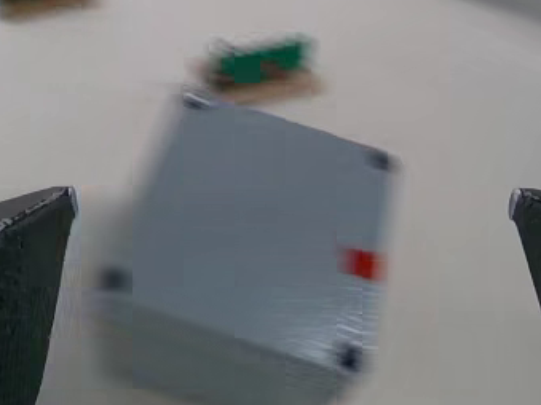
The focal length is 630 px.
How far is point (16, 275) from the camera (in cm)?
7.6
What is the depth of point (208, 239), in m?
0.17
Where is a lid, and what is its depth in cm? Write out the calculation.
Pixel: (244, 216)
Opposite edges: (145, 194), (380, 266)
Apparent size = sqrt((380 - 145)**2 + (266 - 194)**2) = 246 px
Real size ~ 6.7 cm
Distance from the camera = focal length * real size / apparent size = 630 * 6.7 / 246 = 17.2 cm
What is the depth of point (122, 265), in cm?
15.9
